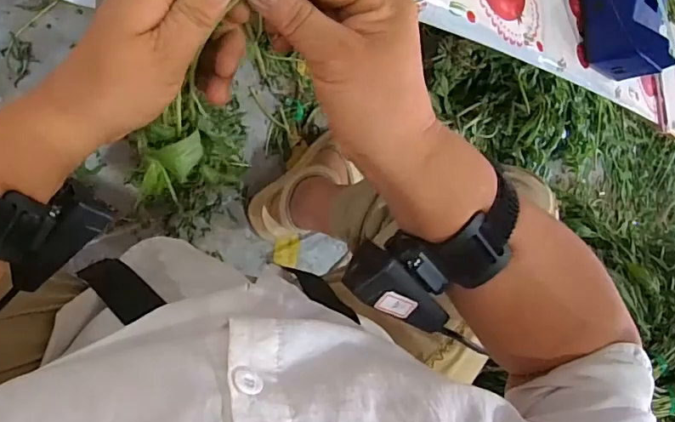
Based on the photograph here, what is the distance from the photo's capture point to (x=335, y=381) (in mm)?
223

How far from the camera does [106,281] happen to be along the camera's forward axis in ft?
1.188

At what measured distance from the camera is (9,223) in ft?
0.684

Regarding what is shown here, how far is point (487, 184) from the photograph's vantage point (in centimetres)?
26.6

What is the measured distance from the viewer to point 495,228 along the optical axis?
0.884 feet

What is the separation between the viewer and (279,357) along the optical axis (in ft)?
0.750

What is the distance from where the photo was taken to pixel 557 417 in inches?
10.32

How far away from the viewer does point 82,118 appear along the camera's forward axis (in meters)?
0.208
